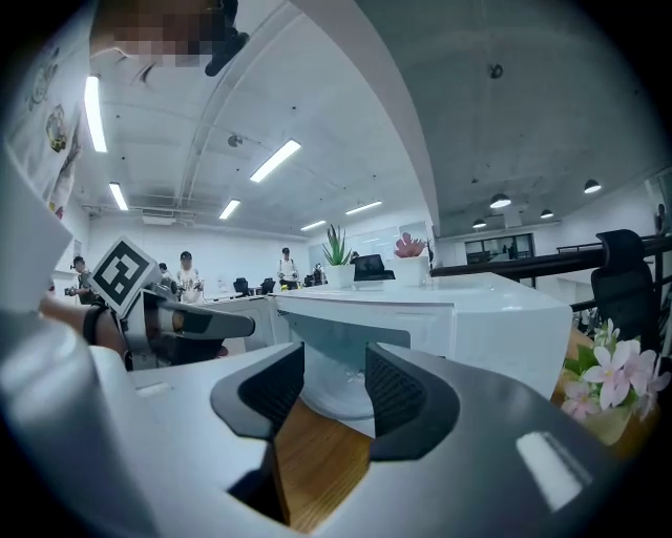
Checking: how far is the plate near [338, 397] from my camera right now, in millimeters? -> 256 mm.
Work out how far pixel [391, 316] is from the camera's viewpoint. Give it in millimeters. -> 166 mm.
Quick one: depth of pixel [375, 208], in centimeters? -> 489.0 cm.
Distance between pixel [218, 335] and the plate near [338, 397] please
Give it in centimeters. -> 25.4 cm.
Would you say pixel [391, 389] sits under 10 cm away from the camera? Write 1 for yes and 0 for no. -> 1
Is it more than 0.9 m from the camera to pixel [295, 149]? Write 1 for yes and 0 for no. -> 1
